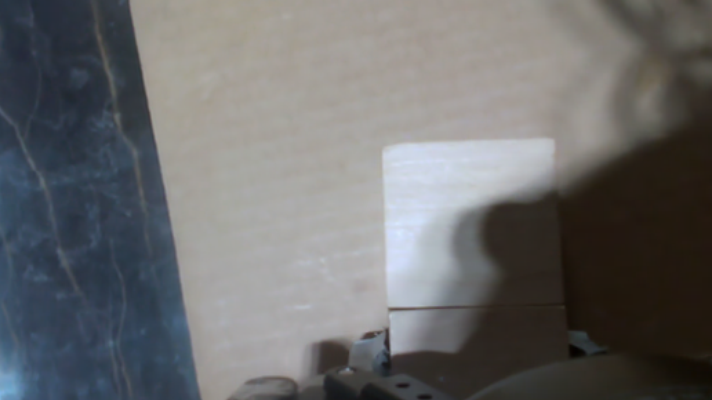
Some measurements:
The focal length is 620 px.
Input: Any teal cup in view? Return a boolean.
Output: False
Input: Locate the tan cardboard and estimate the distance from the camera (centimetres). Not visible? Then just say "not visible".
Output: 280,122, 23.8 centimetres
